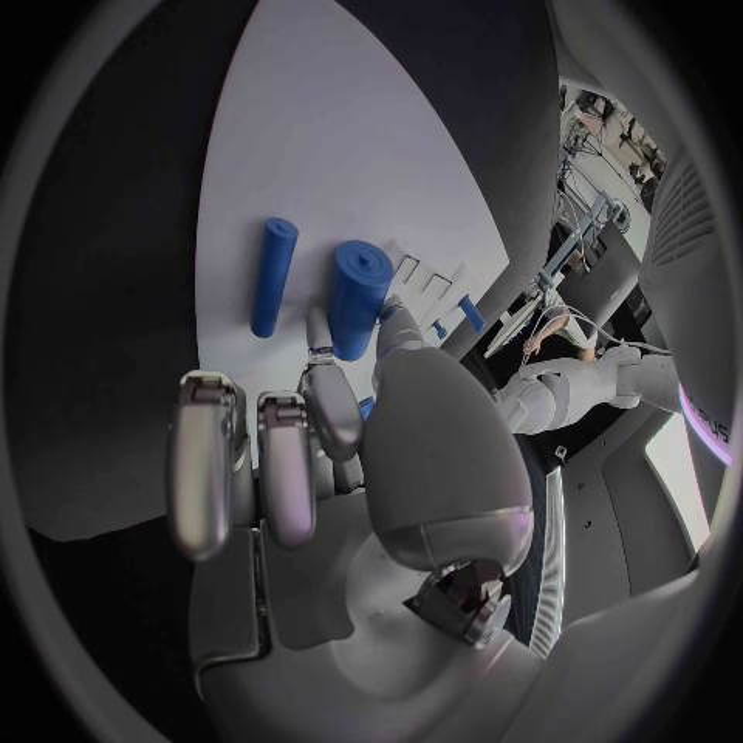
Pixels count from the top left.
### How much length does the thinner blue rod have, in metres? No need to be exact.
0.05 m

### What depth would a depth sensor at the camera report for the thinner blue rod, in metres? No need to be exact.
0.08 m

